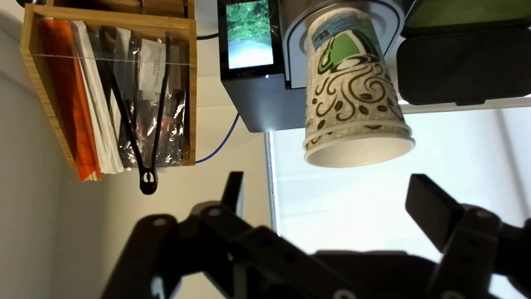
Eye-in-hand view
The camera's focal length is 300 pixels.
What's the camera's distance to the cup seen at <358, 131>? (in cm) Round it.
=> roughly 22 cm
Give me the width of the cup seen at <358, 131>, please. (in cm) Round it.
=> roughly 7 cm
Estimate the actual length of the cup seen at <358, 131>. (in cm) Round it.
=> roughly 14 cm
